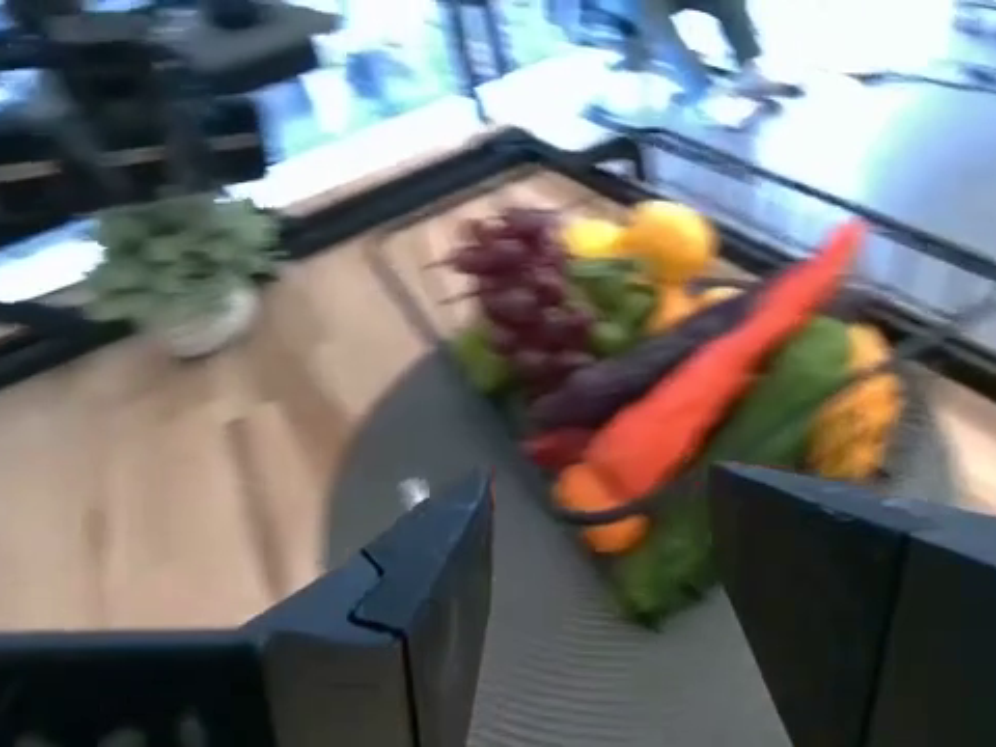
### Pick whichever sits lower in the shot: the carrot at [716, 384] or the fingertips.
the fingertips

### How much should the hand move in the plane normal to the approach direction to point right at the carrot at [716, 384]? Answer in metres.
right by 0.061 metres / down by 0.045 metres

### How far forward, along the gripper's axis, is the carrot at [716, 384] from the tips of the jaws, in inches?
about 6.4 inches

